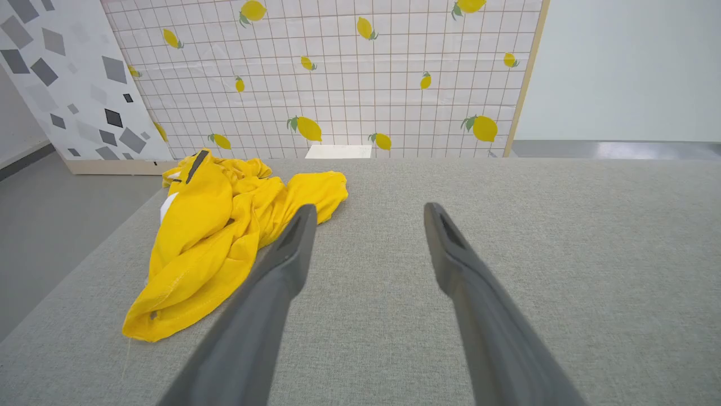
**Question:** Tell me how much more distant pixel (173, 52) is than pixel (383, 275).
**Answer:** 58 cm

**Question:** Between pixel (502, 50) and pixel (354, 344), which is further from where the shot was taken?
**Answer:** pixel (502, 50)

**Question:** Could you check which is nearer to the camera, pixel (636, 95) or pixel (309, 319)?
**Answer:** pixel (309, 319)

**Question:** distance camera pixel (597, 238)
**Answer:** 27 cm

